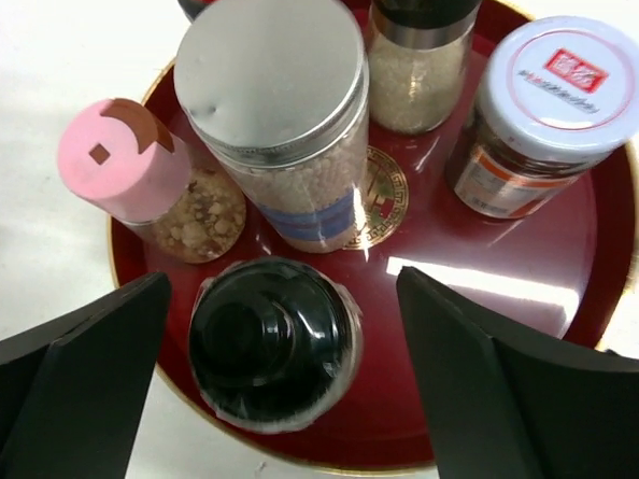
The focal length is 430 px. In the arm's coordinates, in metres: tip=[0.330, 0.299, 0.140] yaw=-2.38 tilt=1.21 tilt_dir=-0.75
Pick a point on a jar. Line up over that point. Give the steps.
Jar: at (121, 160)
Where the gripper would land: (282, 279)
Offset right in the picture ≈ -0.066 m
Offset up in the picture ≈ 0.051 m
Picture right, in the arm's axes = (cos(yaw), sin(yaw)) = (cos(-2.38), sin(-2.38)) = (-0.724, -0.690)
Picture up, in the arm's axes = (-sin(yaw), cos(yaw)) = (0.690, -0.724)
Move = offset right * picture right + offset up * picture up = -0.066 * (-0.724, -0.690) + 0.051 * (0.690, -0.724) = (0.083, 0.009) m
Target = tip + move = (0.330, 0.299) + (0.083, 0.009) = (0.413, 0.308) m
Distance to move = sqrt(0.083^2 + 0.009^2) = 0.083 m
Lined up before moving (within 0.02 m)? 0.083 >= 0.02, so no
